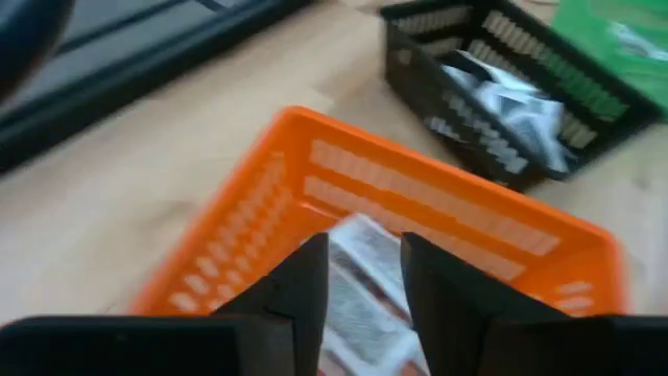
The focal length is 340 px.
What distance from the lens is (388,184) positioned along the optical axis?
6.46 inches

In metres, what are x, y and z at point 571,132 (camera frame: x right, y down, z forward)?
(0.171, -0.043, 0.243)

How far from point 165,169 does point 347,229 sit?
112 millimetres

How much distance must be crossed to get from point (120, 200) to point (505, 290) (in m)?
0.187

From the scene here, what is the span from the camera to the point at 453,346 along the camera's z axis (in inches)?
2.78

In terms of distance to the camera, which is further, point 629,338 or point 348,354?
point 348,354

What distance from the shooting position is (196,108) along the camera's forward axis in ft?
0.739

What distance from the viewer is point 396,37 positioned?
0.222 metres

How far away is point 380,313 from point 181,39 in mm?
229

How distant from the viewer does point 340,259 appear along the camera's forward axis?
0.530 feet

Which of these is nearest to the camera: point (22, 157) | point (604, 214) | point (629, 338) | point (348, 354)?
point (629, 338)

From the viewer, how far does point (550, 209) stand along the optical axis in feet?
0.469

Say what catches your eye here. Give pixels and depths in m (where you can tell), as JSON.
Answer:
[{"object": "black bin", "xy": [491, 63]}, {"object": "white printed packet", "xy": [367, 251], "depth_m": 0.160}]

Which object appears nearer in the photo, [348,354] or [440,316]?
[440,316]

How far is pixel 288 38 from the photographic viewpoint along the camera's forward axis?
283 mm

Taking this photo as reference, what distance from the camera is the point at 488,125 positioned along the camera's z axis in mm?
185

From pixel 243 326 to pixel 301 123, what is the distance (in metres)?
0.129

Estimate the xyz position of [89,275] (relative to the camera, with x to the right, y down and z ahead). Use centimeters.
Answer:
(-11.6, 3.9, 15.7)
